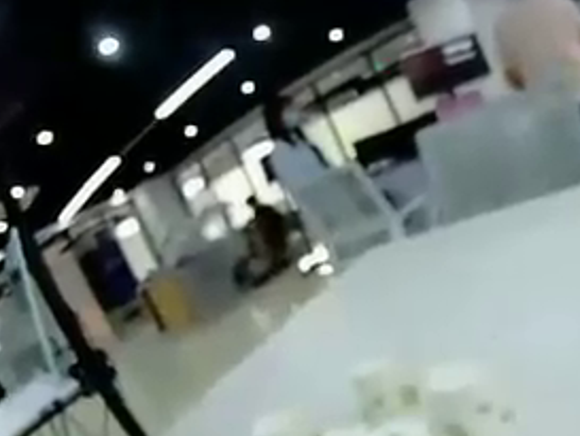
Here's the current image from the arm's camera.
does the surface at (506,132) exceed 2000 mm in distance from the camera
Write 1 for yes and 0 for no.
0
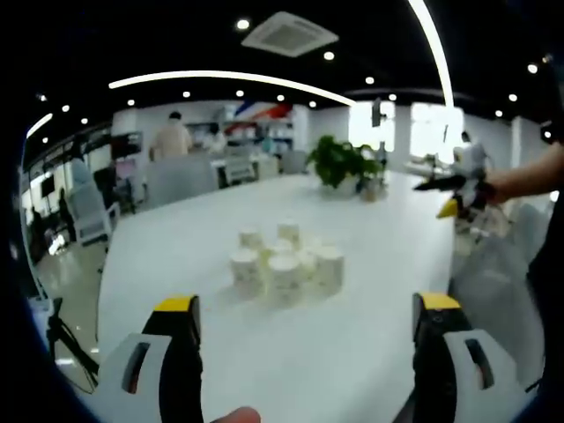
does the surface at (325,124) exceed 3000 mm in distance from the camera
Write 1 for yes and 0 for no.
1
